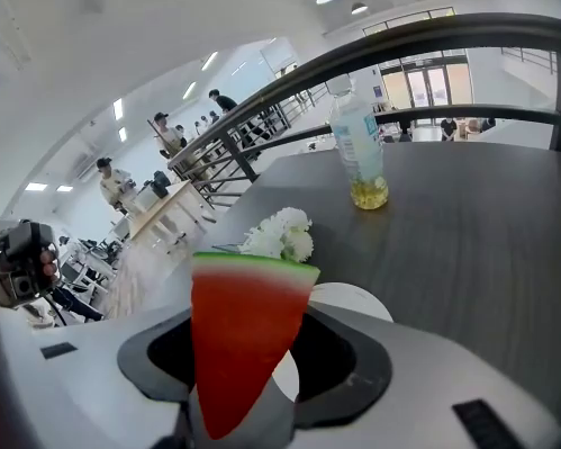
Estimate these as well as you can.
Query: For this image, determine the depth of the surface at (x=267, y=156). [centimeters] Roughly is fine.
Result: roughly 297 cm
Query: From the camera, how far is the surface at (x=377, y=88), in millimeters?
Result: roughly 4920 mm
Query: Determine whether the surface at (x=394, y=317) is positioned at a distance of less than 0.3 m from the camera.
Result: yes
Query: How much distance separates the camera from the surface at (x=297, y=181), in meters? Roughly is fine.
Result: roughly 0.48 m
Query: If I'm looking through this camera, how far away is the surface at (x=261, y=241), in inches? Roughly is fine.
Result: roughly 10 in
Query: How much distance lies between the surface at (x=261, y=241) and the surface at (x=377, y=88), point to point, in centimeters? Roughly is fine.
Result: roughly 773 cm
